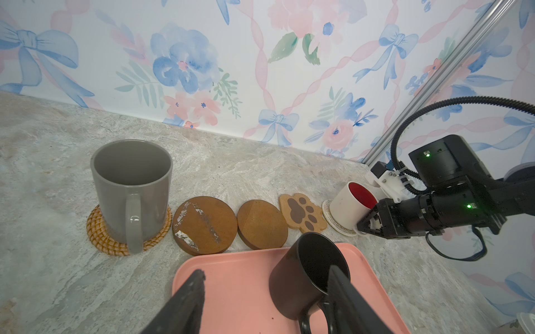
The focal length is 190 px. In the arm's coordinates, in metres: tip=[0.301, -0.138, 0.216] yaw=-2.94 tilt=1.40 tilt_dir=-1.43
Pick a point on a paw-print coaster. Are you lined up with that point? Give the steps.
Paw-print coaster: pixel (301, 213)
Going straight down, the gripper lands: below the picture
Gap right in the picture ≈ 0.175 m
Gap up in the picture ≈ 0.250 m
Picture right, in the arm's axes = (cos(yaw), sin(yaw)) = (cos(-2.94), sin(-2.94)) = (-0.980, -0.200)
Picture up, in the arm's axes = (-sin(yaw), cos(yaw)) = (0.200, -0.980)
Move = gap right * picture right + gap up * picture up = 0.175 * (-0.980, -0.200) + 0.250 * (0.200, -0.980) = (-0.121, -0.280) m
New position = tip + move = (0.301, -0.138) + (-0.121, -0.280) = (0.180, -0.418) m
Length of the move = sqrt((-0.121)^2 + (-0.280)^2) = 0.305 m
Lined up (within 0.02 m)? 0.305 >= 0.02, so no
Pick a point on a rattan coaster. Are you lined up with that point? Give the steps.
Rattan coaster: pixel (98, 234)
Going straight down, the gripper lands: below the picture
Gap right in the picture ≈ -0.165 m
Gap up in the picture ≈ 0.115 m
Picture right, in the arm's axes = (cos(yaw), sin(yaw)) = (cos(-2.94), sin(-2.94)) = (-0.980, -0.200)
Picture up, in the arm's axes = (-sin(yaw), cos(yaw)) = (0.200, -0.980)
Move = gap right * picture right + gap up * picture up = -0.165 * (-0.980, -0.200) + 0.115 * (0.200, -0.980) = (0.185, -0.080) m
New position = tip + move = (0.301, -0.138) + (0.185, -0.080) = (0.486, -0.218) m
Length of the move = sqrt(0.185^2 + (-0.080)^2) = 0.202 m
Lined up (within 0.02 m)? 0.202 >= 0.02, so no
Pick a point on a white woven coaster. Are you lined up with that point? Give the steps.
White woven coaster: pixel (333, 221)
Going straight down, the gripper lands: below the picture
Gap right in the picture ≈ 0.264 m
Gap up in the picture ≈ 0.252 m
Picture right, in the arm's axes = (cos(yaw), sin(yaw)) = (cos(-2.94), sin(-2.94)) = (-0.980, -0.200)
Picture up, in the arm's axes = (-sin(yaw), cos(yaw)) = (0.200, -0.980)
Move = gap right * picture right + gap up * picture up = 0.264 * (-0.980, -0.200) + 0.252 * (0.200, -0.980) = (-0.208, -0.300) m
New position = tip + move = (0.301, -0.138) + (-0.208, -0.300) = (0.093, -0.438) m
Length of the move = sqrt((-0.208)^2 + (-0.300)^2) = 0.365 m
Lined up (within 0.02 m)? 0.365 >= 0.02, so no
